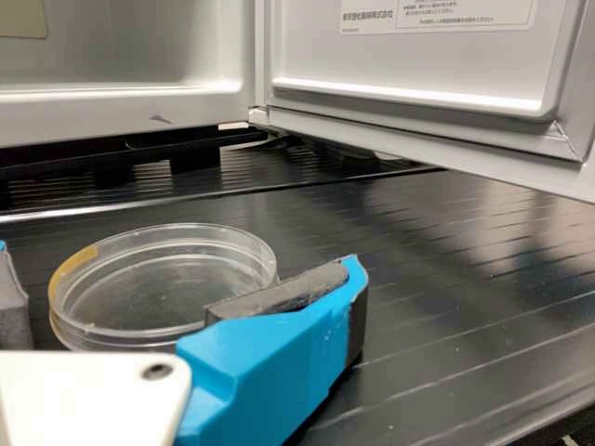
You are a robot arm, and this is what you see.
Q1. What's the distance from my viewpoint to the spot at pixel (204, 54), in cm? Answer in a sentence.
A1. The spot at pixel (204, 54) has a depth from the camera of 46.1 centimetres.

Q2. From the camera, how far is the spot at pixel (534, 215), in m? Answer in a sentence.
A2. The camera sees the spot at pixel (534, 215) at a depth of 0.300 metres.

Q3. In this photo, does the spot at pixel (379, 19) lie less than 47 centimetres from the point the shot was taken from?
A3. Yep

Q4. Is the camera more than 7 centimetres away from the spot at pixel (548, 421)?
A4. Yep

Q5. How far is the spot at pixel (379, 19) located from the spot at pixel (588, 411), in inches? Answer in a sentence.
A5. The spot at pixel (379, 19) and the spot at pixel (588, 411) sit about 10.1 inches from each other.

